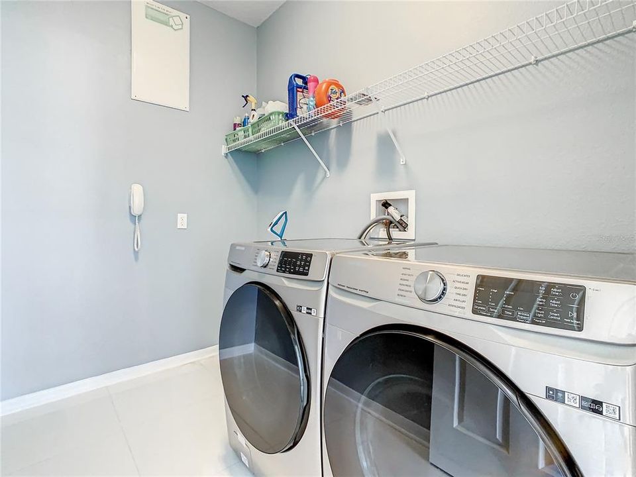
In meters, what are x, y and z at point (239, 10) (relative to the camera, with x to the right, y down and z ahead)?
(-0.58, -1.69, 2.33)

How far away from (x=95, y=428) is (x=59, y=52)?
2.04m

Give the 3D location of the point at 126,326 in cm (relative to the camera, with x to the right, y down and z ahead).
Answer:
(-125, 57, 206)

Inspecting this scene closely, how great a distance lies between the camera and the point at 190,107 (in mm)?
2258

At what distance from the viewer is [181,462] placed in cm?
133

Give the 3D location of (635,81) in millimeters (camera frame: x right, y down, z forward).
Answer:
(924, -459, 917)

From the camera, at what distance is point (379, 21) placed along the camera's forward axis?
62.4 inches

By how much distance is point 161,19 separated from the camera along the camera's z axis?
82.7 inches

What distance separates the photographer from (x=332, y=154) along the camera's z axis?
1883mm

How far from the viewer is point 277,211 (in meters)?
2.38

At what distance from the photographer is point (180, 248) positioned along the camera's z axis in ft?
7.41

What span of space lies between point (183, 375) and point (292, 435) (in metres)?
1.45

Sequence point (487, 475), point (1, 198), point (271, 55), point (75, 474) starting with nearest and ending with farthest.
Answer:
point (487, 475) < point (75, 474) < point (1, 198) < point (271, 55)

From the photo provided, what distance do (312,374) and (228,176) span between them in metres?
1.92

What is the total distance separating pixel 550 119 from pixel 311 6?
164 centimetres

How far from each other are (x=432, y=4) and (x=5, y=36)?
215 cm

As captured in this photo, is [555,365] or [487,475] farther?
[487,475]

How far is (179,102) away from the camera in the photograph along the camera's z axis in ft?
7.23

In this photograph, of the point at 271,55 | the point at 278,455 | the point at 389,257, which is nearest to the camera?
the point at 389,257

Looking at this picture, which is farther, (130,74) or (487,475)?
(130,74)

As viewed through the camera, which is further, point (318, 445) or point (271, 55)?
point (271, 55)

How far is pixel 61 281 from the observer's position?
1.83m

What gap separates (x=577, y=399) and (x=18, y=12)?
2.71 meters
